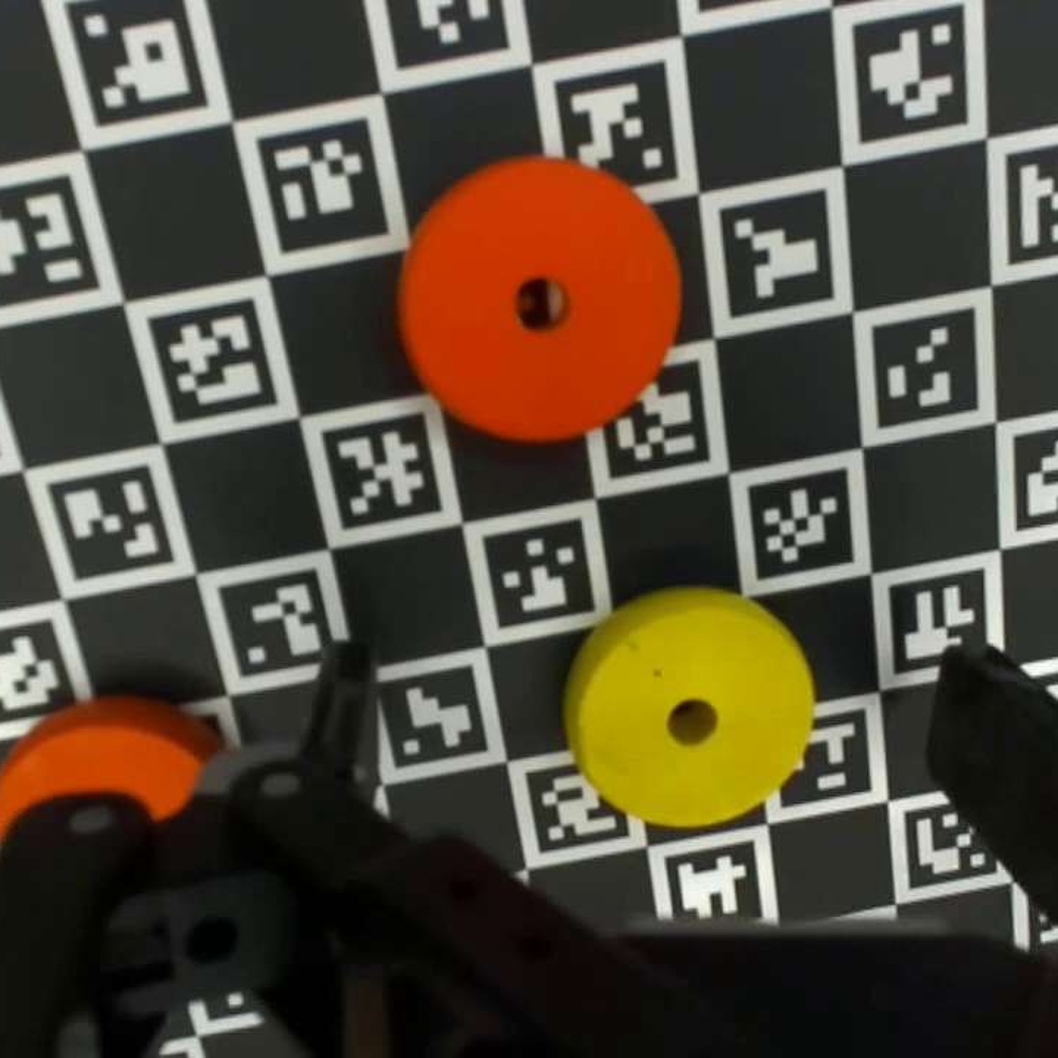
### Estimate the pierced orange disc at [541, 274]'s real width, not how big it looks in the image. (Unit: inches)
1.4 in

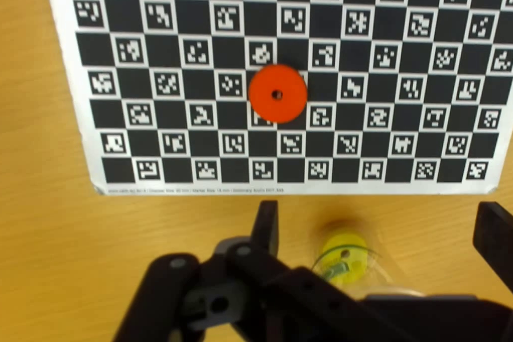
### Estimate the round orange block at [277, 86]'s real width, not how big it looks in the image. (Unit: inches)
1.4 in

